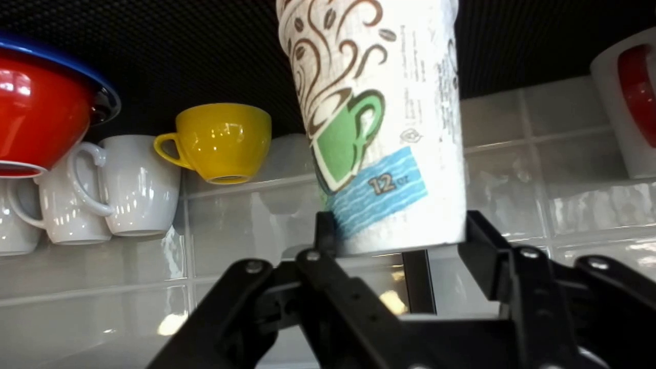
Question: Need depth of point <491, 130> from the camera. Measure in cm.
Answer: about 39.1 cm

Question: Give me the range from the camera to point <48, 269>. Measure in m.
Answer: about 0.505 m

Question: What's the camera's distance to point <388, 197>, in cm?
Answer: about 14.7 cm

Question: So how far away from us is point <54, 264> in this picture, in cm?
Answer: about 50.3 cm

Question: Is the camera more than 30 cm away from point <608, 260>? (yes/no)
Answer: no

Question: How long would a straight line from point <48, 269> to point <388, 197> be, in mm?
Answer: about 548 mm

